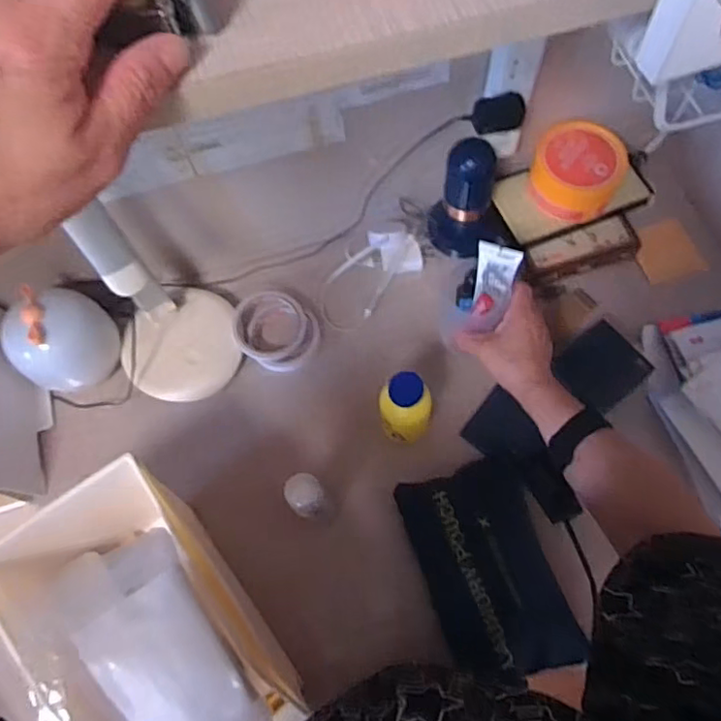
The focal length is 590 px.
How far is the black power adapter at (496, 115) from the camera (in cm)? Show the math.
Opposite edges: (467, 119), (526, 106)
Physical size ≈ 6.8 cm
Apparent size = √((526 − 467)² + (119 − 106)²) = 60 px
Distance = focal length × physical size ÷ apparent size = 590 × 6.8 ÷ 60 = 66.9 cm
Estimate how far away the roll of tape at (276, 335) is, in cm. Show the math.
Opposite edges: (234, 330), (319, 330)
Physical size ≈ 10.9 cm
Apparent size = 319 − 234 = 85 px
Distance = focal length × physical size ÷ apparent size = 590 × 10.9 ÷ 85 = 75.7 cm
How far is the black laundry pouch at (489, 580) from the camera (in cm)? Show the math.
Opposite edges: (454, 472), (529, 675)
Physical size ≈ 22.3 cm
Apparent size = √((529 − 454)² + (675 − 472)²) = 216 px
Distance = focal length × physical size ÷ apparent size = 590 × 22.3 ÷ 216 = 60.9 cm
